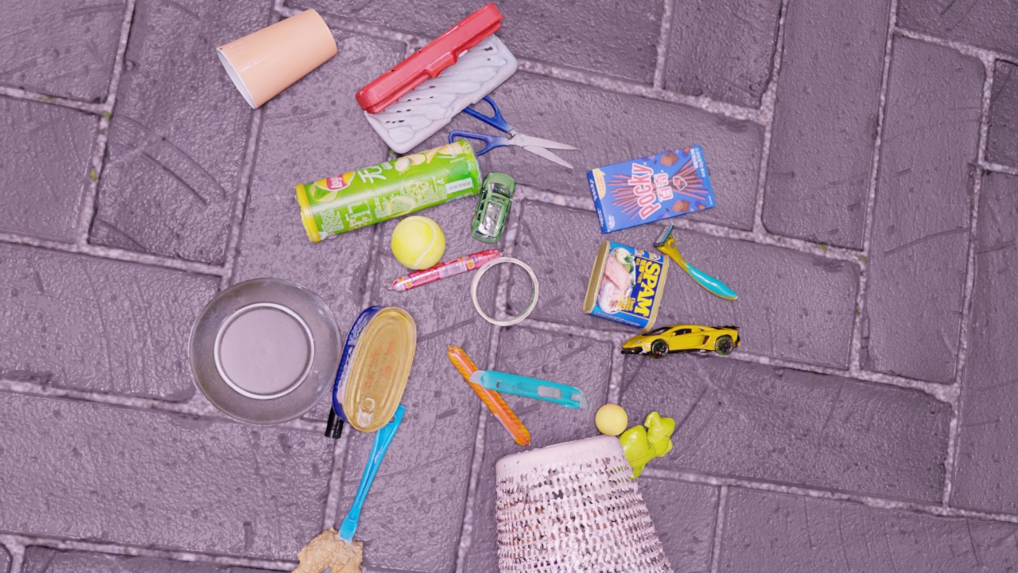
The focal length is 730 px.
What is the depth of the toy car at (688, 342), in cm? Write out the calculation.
Edges: (621, 345), (740, 338)
Real size parallel to the image plane ≈ 15.1 cm
Size in the image = √((740 − 621)² + (345 − 338)²) = 119 px
Depth = focal length × real size / size in the image = 730 × 15.1 / 119 = 92.6 cm
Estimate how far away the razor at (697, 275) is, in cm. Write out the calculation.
Edges: (666, 227), (734, 300)
Real size parallel to the image plane ≈ 13.3 cm
Size in the image = √((734 − 666)² + (300 − 227)²) = 100 px
Depth = focal length × real size / size in the image = 730 × 13.3 / 100 = 97.1 cm
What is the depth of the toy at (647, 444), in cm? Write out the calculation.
Edges: (626, 459), (675, 421)
Real size parallel to the image plane ≈ 7.8 cm
Size in the image = √((675 − 626)² + (459 − 421)²) = 62 px
Depth = focal length × real size / size in the image = 730 × 7.8 / 62 = 91.8 cm
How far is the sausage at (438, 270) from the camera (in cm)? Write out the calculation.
Edges: (387, 287), (501, 252)
Real size parallel to the image plane ≈ 14.9 cm
Size in the image = √((501 − 387)² + (287 − 252)²) = 119 px
Depth = focal length × real size / size in the image = 730 × 14.9 / 119 = 91.4 cm
